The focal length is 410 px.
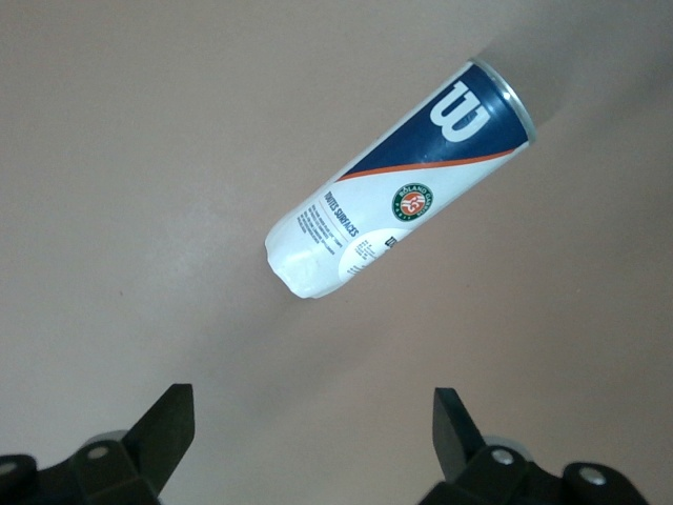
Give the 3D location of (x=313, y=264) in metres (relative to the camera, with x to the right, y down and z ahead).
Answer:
(-0.019, 0.006, 0.307)

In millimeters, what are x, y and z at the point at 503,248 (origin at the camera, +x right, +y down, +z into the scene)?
(146, -7, 363)

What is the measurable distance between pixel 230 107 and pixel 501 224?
25.3cm

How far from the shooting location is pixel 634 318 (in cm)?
37.3

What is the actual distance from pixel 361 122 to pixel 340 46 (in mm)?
60

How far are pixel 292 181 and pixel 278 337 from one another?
0.520 feet

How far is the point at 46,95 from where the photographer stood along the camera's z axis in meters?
0.352

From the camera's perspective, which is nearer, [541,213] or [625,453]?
[541,213]

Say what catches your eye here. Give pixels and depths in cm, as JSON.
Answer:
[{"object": "can", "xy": [398, 197], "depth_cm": 28.5}]

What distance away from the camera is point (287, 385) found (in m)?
0.431

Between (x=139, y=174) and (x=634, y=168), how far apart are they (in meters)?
0.426

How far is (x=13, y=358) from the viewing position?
0.451 meters

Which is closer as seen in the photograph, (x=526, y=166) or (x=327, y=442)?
(x=526, y=166)

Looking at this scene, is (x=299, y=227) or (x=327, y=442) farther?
(x=327, y=442)

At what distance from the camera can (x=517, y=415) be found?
41.9 cm

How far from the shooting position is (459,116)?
267 mm

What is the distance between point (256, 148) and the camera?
0.352 metres

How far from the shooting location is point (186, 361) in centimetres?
43.2
